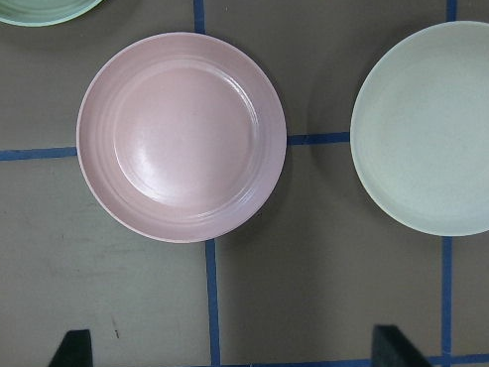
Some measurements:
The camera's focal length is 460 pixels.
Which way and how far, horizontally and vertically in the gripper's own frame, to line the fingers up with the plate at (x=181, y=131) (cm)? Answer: The alignment correction needed for the plate at (x=181, y=131) in the tool frame is 2.7 centimetres left and 6.5 centimetres up.
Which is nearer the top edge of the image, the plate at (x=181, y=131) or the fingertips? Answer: The plate at (x=181, y=131) is closer to the top edge than the fingertips.
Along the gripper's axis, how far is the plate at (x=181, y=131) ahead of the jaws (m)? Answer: The remaining forward travel before the fingers are even with the plate at (x=181, y=131) is 0.313 metres.
